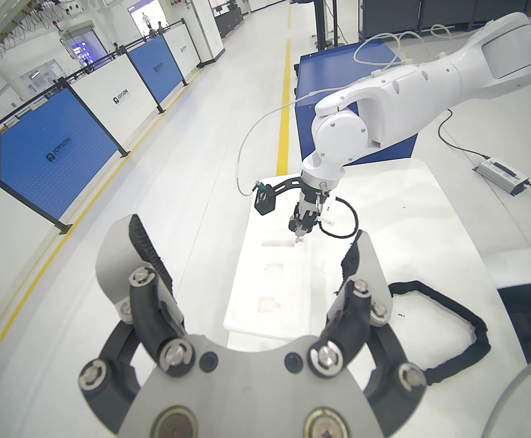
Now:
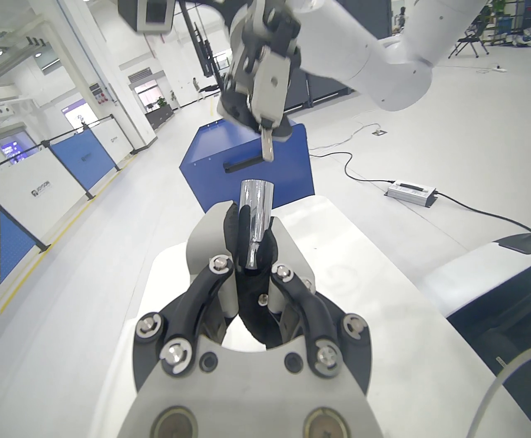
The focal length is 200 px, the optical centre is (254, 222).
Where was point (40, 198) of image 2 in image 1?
[120, 105]
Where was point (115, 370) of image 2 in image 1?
[245, 255]
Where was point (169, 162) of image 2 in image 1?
[238, 83]
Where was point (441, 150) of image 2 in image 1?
out of view
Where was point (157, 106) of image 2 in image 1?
[227, 9]
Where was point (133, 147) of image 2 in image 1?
[200, 60]
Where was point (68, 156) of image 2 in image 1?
[143, 65]
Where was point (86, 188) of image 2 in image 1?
[157, 101]
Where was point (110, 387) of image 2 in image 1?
[243, 264]
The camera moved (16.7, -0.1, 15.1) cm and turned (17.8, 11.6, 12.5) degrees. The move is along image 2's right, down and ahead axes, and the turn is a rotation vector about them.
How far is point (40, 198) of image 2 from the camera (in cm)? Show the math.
In image 1: (120, 105)
Lens distortion: too large to triangulate
Depth ≈ 267.9 cm
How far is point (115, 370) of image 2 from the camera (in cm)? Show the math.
In image 1: (245, 255)
Lens distortion: too large to triangulate
Depth ≈ 34.9 cm
